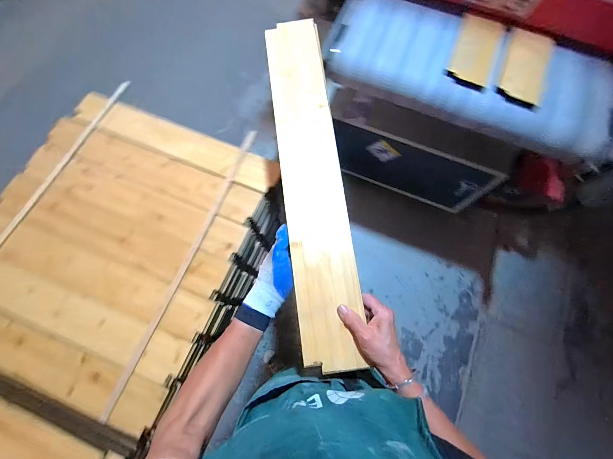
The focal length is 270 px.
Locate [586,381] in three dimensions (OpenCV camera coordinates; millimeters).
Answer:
(1265, 688, 1197)

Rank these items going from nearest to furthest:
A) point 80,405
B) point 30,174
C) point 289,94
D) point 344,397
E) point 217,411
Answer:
point 344,397 < point 217,411 < point 289,94 < point 80,405 < point 30,174

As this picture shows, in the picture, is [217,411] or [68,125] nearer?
[217,411]

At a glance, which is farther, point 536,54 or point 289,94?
point 536,54

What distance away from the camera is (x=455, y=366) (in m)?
1.338

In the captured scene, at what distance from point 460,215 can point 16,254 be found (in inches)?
72.67

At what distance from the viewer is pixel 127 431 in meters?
0.631

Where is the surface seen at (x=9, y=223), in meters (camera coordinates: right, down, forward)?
(-0.895, -0.019, 0.799)

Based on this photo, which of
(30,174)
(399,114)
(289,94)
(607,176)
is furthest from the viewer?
(399,114)

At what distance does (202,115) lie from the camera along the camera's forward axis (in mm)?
2052

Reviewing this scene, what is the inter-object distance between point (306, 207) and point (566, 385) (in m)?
1.616

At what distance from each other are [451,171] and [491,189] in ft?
0.638

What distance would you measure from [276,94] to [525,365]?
1673 millimetres

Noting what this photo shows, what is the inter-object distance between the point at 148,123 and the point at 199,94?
1.368 m

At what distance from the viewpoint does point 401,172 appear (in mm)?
1427

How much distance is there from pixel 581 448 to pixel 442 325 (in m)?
0.657

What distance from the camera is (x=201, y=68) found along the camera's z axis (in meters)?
1.908

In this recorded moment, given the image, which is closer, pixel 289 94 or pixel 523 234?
pixel 289 94

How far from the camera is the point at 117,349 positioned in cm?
71.2

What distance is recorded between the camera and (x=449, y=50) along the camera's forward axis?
2.627ft

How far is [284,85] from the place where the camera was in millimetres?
568

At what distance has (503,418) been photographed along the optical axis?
1.237 m

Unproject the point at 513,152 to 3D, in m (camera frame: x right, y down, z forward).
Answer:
(0.856, -0.319, 1.097)
